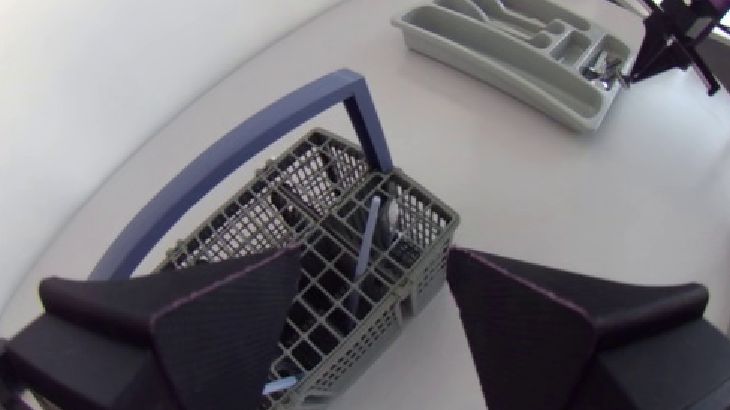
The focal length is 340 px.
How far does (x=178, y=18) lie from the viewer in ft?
1.507

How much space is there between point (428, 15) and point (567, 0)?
39.8cm

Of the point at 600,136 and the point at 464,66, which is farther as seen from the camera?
the point at 464,66

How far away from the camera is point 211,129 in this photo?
50.0cm

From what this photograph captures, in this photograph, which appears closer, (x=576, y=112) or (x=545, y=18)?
(x=576, y=112)

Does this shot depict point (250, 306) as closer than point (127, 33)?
Yes

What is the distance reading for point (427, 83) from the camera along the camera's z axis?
1.548ft

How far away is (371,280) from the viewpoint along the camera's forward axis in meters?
0.204

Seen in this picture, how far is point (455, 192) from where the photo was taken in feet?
1.194

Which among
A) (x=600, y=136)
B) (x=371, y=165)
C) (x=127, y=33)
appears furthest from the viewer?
(x=127, y=33)

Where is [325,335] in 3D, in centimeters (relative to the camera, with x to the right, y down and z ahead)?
(-2.4, 7.9, 19.2)

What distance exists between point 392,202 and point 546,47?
41.3 cm

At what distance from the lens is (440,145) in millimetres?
403

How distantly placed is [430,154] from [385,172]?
6.84 inches

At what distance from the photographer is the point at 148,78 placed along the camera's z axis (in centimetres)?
47.9

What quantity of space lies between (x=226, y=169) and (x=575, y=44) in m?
0.566

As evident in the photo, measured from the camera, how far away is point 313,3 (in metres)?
0.655

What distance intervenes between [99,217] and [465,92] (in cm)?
61.8

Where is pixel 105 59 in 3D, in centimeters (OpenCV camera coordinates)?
(-43.0, -22.4, 39.6)

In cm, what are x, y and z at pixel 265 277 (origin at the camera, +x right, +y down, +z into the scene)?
(-2.4, 1.8, 7.9)

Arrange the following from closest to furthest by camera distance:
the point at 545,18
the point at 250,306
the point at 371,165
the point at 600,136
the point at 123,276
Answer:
the point at 250,306 < the point at 123,276 < the point at 371,165 < the point at 600,136 < the point at 545,18

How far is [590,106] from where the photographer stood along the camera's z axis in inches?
14.68

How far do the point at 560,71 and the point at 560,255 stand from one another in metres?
0.264
